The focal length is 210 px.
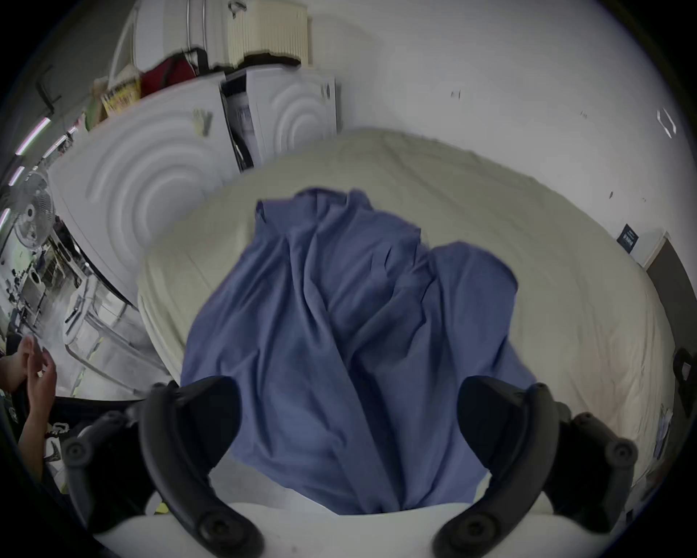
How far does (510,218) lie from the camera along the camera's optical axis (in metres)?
0.39

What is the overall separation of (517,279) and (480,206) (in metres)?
0.20

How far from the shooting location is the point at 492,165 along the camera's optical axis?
58.2 centimetres

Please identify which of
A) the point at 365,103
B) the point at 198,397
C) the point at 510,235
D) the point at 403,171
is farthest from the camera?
the point at 365,103

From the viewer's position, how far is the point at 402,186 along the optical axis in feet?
1.33

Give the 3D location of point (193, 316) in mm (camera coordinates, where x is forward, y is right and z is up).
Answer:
(261, -243, -57)

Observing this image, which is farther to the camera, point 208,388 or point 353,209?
point 353,209

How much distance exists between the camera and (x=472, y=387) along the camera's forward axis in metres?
0.07

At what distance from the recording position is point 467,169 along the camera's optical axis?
507 millimetres

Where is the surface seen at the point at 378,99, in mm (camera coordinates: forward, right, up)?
(847, 166, 998)

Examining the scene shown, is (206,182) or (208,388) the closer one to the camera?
(208,388)

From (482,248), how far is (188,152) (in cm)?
88.3

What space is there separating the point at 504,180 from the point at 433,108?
589 millimetres

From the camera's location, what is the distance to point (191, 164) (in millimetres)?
505

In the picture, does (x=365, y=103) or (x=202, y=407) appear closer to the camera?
(x=202, y=407)

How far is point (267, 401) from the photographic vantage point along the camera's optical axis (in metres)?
0.18

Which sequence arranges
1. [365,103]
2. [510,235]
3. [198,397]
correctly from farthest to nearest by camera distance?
[365,103], [510,235], [198,397]

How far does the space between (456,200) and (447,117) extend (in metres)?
0.78

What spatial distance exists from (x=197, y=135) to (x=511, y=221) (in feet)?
3.18

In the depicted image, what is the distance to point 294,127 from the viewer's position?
69.2 cm

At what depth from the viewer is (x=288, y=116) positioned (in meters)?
0.63

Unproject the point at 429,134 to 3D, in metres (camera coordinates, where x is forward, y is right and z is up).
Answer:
(0.703, 0.347, 0.626)

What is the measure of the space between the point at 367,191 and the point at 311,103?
0.69m
